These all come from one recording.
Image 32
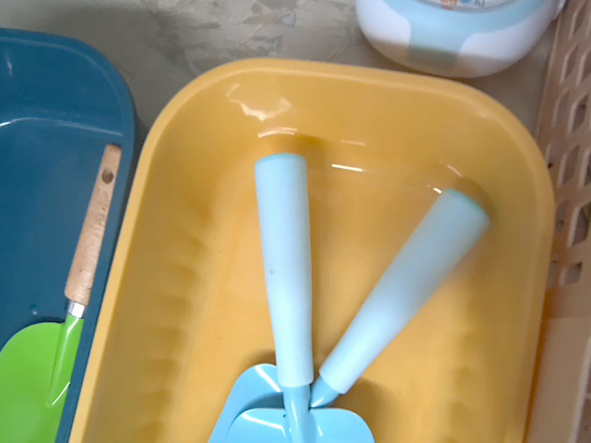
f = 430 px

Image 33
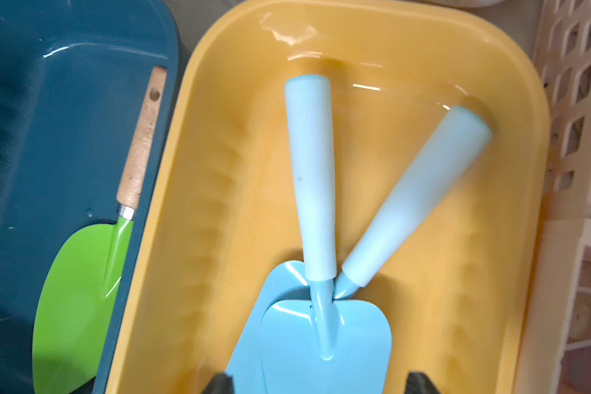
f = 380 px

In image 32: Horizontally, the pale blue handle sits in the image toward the right.
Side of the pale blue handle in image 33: right.
